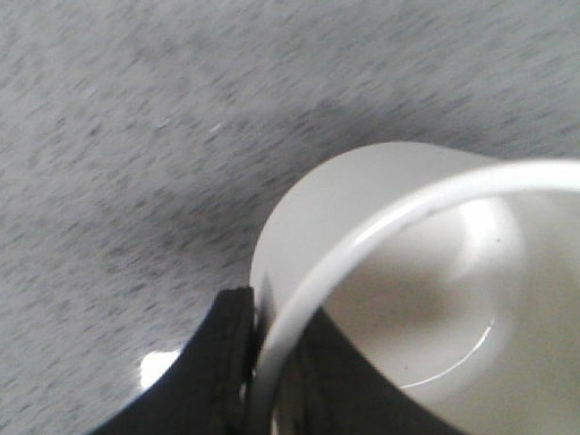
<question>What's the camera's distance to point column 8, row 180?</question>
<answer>22.9cm.</answer>
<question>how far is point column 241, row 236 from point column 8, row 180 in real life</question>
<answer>10.1cm.</answer>
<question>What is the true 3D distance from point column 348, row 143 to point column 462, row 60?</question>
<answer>5.9cm.</answer>
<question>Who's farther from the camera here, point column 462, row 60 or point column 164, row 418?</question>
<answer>Point column 462, row 60.</answer>
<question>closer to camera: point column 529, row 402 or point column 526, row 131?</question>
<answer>Point column 529, row 402.</answer>
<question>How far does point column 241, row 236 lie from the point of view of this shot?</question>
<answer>23.2cm.</answer>
